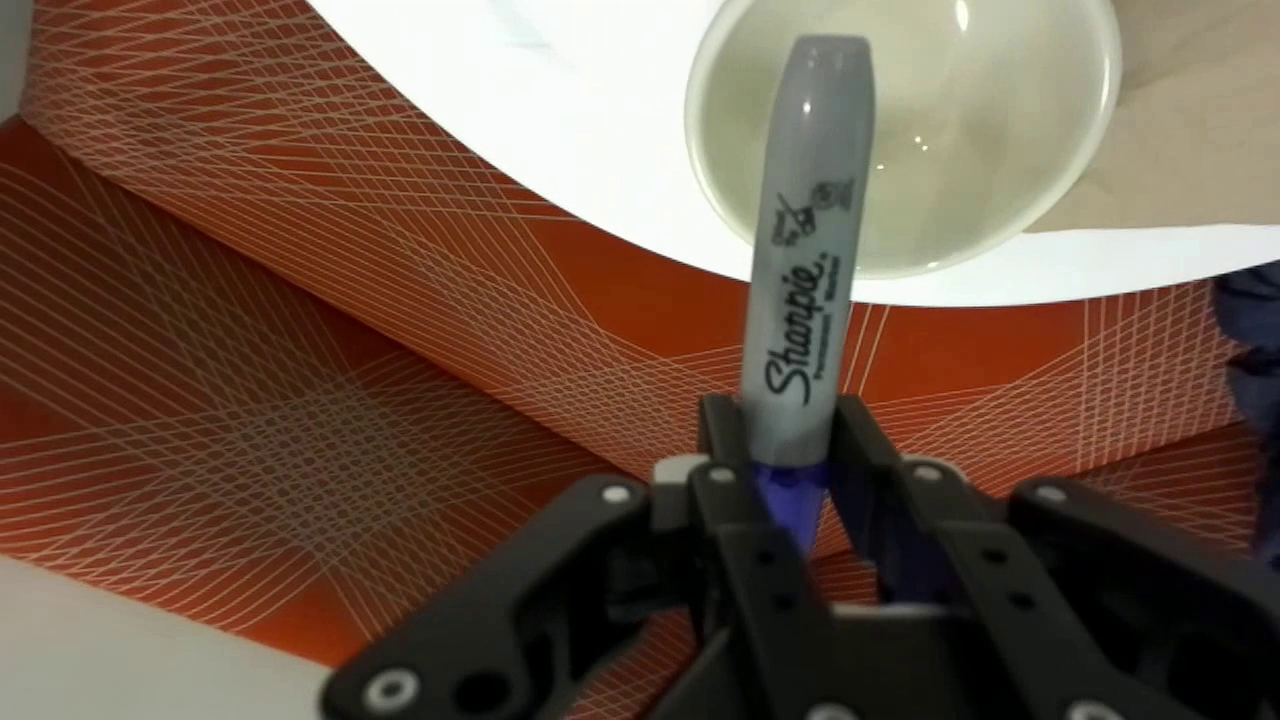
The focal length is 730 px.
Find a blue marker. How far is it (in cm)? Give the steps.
Position in the image: (808, 250)
Edge pixels: (751, 284), (849, 296)
Size in pixels = √((849 - 751)² + (296 - 284)²) = 99 px
Real size ≈ 2.0 cm
Distance = focal length × real size / size in pixels = 730 × 2.0 / 99 = 14.7 cm
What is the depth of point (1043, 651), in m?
0.078
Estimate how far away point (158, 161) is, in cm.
66.9
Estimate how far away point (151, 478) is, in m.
0.658
